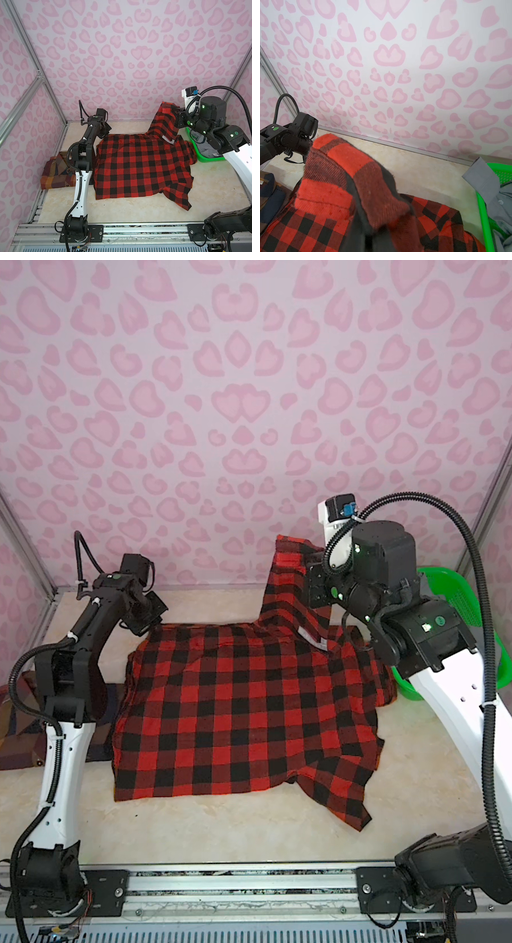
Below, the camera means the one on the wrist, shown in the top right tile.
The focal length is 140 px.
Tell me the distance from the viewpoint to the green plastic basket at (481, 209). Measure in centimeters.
around 40.2 cm
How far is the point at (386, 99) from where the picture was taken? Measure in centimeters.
around 55.3 cm
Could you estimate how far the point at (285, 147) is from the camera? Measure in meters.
around 0.375 m
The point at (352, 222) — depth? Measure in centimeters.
around 7.1 cm
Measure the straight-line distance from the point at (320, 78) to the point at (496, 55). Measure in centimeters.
around 58.5 cm
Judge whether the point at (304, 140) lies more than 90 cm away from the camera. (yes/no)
no
